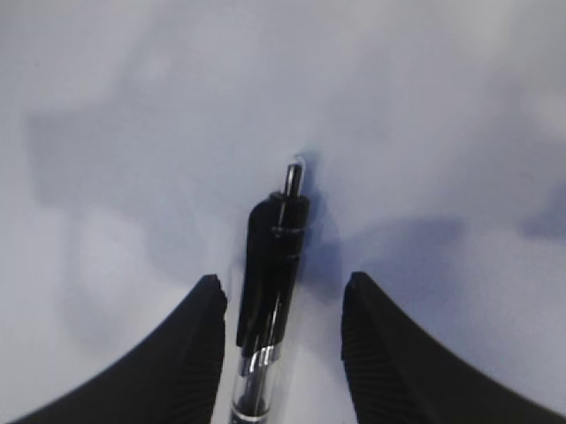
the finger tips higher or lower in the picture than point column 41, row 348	higher
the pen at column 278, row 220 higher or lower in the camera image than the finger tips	higher
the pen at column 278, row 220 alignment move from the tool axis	left 0.1 cm / up 1.9 cm
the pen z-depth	11.5 cm
